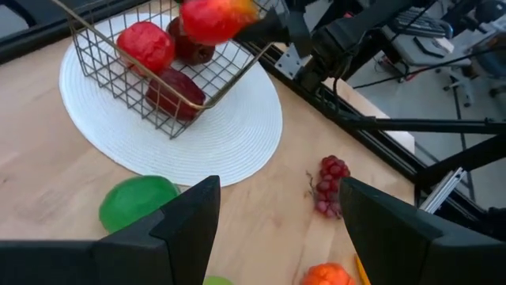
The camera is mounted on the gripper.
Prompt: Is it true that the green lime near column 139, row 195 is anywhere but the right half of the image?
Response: Yes

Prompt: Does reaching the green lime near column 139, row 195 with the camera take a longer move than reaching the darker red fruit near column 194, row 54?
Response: No

